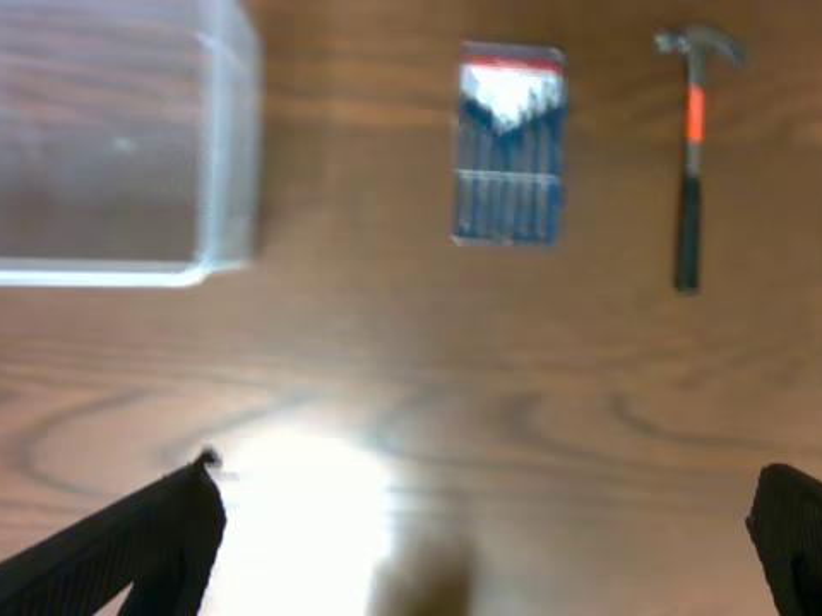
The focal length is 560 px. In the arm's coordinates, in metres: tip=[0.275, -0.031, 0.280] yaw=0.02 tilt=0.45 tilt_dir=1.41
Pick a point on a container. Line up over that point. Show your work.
Container: at (100, 129)
Where the gripper would land: (446, 359)
Offset right in the image ≈ -0.230 m
Offset up in the image ≈ 0.153 m
Image right, in the arm's axes = (cos(yaw), sin(yaw)) = (cos(0.02), sin(0.02)) = (1.000, 0.020)
Image up, in the arm's axes = (-sin(yaw), cos(yaw)) = (-0.020, 1.000)
Move = offset right · image right + offset up · image up = -0.230 · (1.000, 0.020) + 0.153 · (-0.020, 1.000) = (-0.233, 0.148) m
New position = tip + move = (0.275, -0.031) + (-0.233, 0.148) = (0.042, 0.117) m
Length of the move = √((-0.233)² + 0.148²) = 0.276 m
Lined up already (within 0.02 m)? 0.276 ≥ 0.02, so no
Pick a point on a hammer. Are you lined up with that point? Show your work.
Hammer: at (697, 40)
Where the gripper would land: (446, 359)
Offset right in the image ≈ 0.173 m
Offset up in the image ≈ 0.226 m
Image right, in the arm's axes = (cos(yaw), sin(yaw)) = (cos(0.02), sin(0.02)) = (1.000, 0.020)
Image up, in the arm's axes = (-sin(yaw), cos(yaw)) = (-0.020, 1.000)
Move = offset right · image right + offset up · image up = 0.173 · (1.000, 0.020) + 0.226 · (-0.020, 1.000) = (0.168, 0.229) m
New position = tip + move = (0.275, -0.031) + (0.168, 0.229) = (0.443, 0.198) m
Length of the move = √(0.168² + 0.229²) = 0.284 m
Lined up (within 0.02 m)? 0.284 ≥ 0.02, so no
